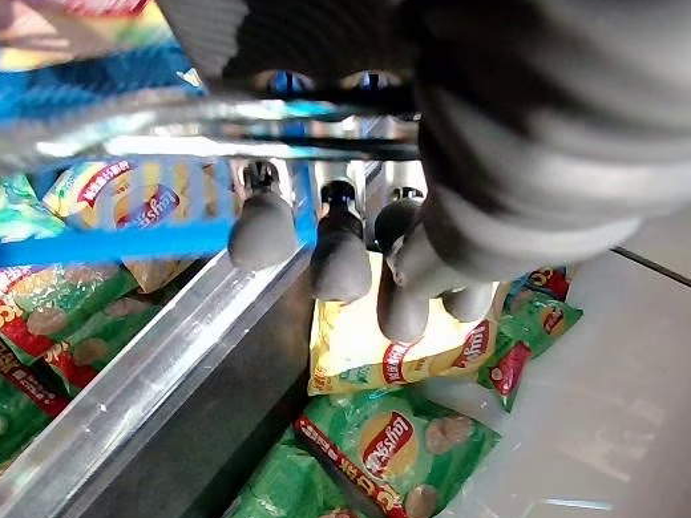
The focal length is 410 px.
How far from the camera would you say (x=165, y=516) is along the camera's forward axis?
1.197 ft

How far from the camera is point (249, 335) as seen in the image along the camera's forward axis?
0.332 metres

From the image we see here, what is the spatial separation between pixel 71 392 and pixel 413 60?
61.7cm

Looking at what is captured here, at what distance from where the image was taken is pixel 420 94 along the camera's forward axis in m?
0.066

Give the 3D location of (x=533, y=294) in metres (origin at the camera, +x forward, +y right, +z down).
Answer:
(0.537, 0.241, 0.046)

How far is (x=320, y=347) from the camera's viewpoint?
41.8 cm

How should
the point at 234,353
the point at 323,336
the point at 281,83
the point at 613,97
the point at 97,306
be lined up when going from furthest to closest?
the point at 97,306 → the point at 323,336 → the point at 234,353 → the point at 281,83 → the point at 613,97

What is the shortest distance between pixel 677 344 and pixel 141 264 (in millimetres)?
688

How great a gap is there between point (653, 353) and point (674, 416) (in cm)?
7.6

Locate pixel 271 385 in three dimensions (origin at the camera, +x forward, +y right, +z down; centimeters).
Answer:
(41.1, -7.5, 13.0)

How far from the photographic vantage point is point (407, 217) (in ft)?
0.405

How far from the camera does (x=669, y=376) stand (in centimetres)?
50.2

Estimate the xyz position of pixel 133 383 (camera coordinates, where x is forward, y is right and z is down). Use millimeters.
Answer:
(297, -156, 92)

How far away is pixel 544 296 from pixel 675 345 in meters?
0.169

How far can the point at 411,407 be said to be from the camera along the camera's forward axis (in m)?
0.472

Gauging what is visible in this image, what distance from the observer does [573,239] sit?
0.220 feet

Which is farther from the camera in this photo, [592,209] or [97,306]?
[97,306]

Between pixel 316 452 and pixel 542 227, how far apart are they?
0.477 m

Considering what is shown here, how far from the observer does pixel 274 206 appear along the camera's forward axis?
4.55 inches

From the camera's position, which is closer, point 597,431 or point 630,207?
point 630,207

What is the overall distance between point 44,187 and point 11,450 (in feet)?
1.121

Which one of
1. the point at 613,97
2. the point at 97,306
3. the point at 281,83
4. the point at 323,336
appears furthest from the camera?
the point at 97,306

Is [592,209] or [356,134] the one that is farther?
[356,134]
